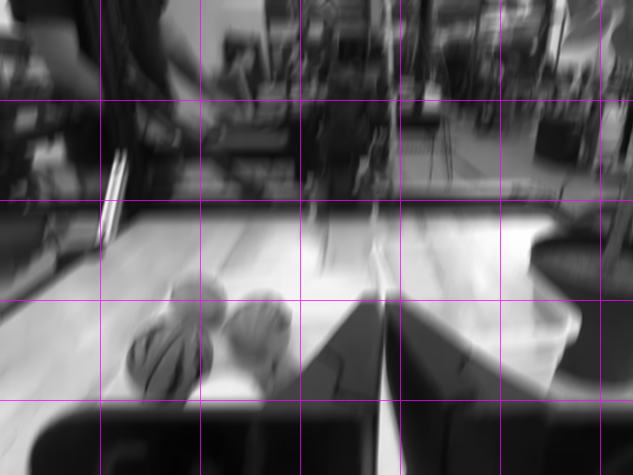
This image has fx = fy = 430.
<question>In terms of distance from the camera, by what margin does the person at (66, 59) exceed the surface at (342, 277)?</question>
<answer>277 millimeters</answer>
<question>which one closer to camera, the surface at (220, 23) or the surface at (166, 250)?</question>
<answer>the surface at (166, 250)</answer>
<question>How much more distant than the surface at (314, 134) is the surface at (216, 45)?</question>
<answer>3399 millimeters</answer>
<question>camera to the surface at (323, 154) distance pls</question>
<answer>735 millimeters</answer>
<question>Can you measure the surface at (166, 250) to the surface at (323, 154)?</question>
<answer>296 millimeters</answer>
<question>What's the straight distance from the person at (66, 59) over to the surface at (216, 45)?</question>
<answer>4026 millimeters</answer>
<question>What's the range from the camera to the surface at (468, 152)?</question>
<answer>4938 millimeters</answer>
